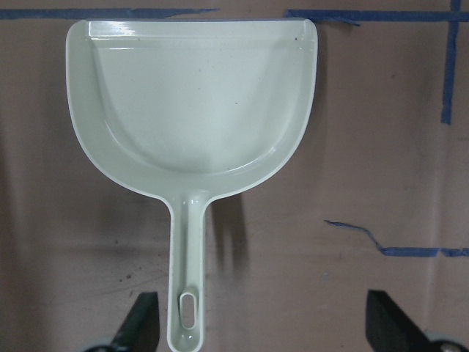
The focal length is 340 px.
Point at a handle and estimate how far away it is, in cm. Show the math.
Position in the image: (186, 322)
Endpoints: (168, 273), (203, 274)
Size in the image = sqrt((203 - 168)**2 + (274 - 273)**2) = 35 px
Actual size ~ 2.9 cm
Distance = focal length * actual size / size in the image = 340 * 2.9 / 35 = 28.2 cm
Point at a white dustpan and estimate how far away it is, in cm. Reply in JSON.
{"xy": [189, 111], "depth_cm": 34.8}
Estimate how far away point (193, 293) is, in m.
0.29
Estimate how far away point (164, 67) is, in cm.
34.3
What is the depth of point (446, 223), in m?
0.36
